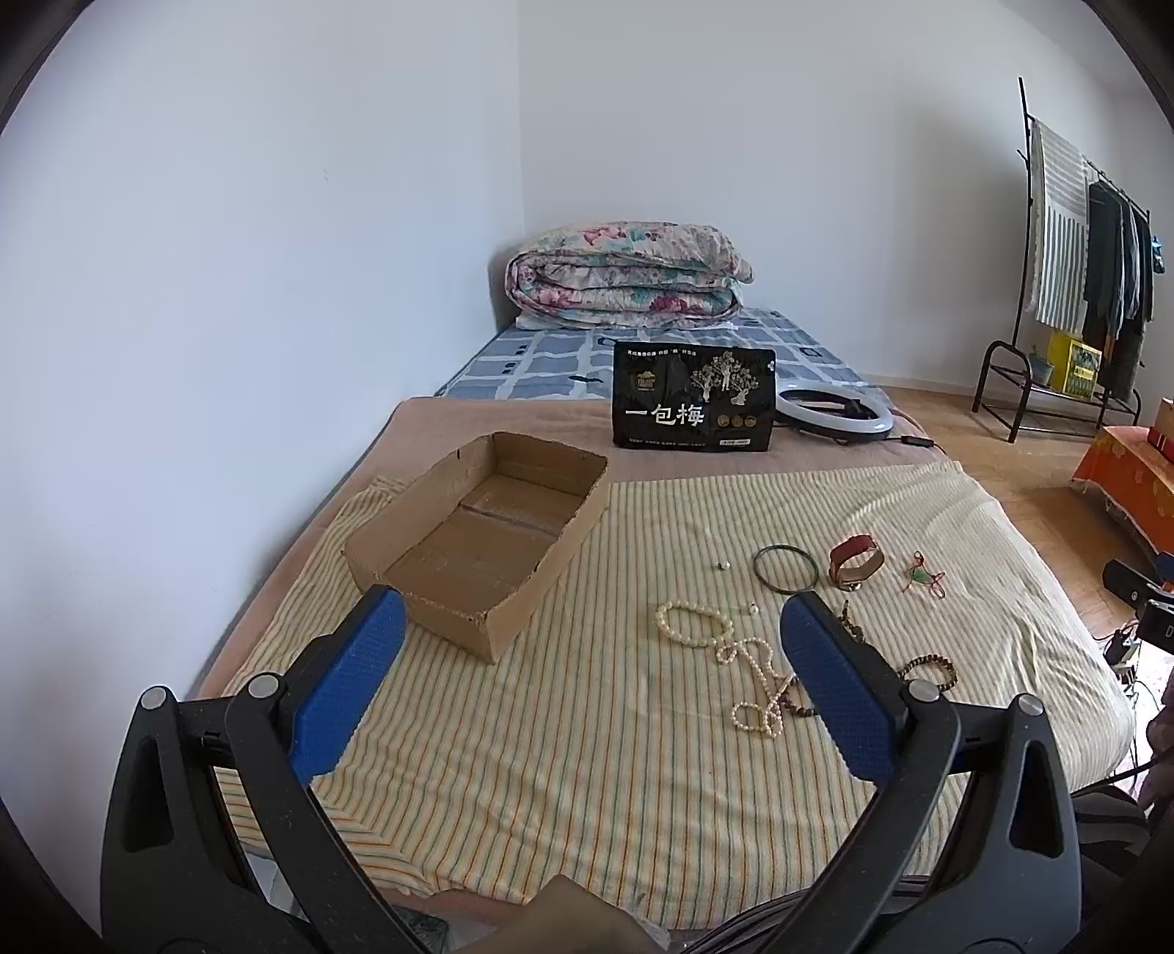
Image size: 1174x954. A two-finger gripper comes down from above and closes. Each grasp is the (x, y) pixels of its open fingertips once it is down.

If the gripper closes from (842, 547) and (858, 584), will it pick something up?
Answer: Yes

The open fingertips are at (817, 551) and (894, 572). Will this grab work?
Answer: Yes

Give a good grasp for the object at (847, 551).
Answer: [[819, 568], [889, 561]]

